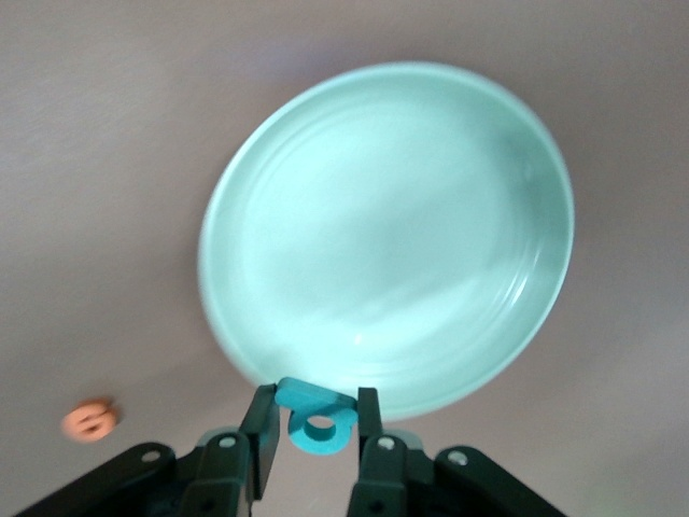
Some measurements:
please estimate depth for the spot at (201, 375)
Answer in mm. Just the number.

258

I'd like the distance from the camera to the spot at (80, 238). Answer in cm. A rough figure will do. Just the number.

22

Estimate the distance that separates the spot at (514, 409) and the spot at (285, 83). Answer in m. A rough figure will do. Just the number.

0.27

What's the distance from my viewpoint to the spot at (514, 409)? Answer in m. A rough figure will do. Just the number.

0.31

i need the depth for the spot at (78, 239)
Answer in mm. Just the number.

216

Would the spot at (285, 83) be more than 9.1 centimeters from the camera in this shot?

yes

